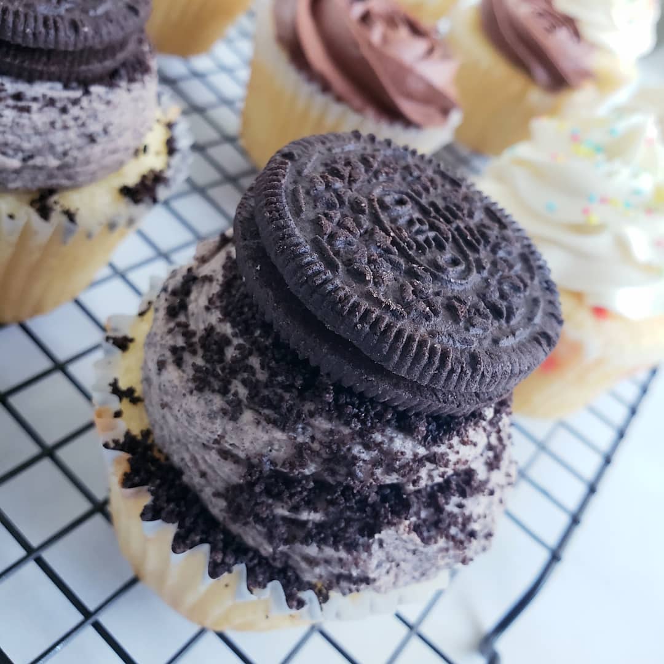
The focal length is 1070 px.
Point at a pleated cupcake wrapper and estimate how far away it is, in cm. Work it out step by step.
Pixel: (193, 564)
Edge pixels: (93, 396), (313, 622)
Size in the image = sqrt((313 - 93)^2 + (622 - 396)^2) = 315 px
True size: about 4.8 cm
Depth = focal length * true size / size in the image = 1070 * 4.8 / 315 = 16.3 cm
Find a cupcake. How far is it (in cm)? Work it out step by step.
Pixel: (324, 391)
Edge pixels: (184, 613), (460, 182)
Size in the image = sqrt((460 - 184)^2 + (613 - 182)^2) = 512 px
True size: about 7.3 cm
Depth = focal length * true size / size in the image = 1070 * 7.3 / 512 = 15.3 cm
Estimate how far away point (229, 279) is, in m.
0.156
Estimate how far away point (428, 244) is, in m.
0.154
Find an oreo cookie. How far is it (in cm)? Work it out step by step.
Pixel: (395, 275)
Edge pixels: (256, 185), (538, 363)
Size in the image = sqrt((538 - 256)^2 + (363 - 185)^2) = 333 px
True size: about 4.6 cm
Depth = focal length * true size / size in the image = 1070 * 4.6 / 333 = 14.8 cm
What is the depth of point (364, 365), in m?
0.142
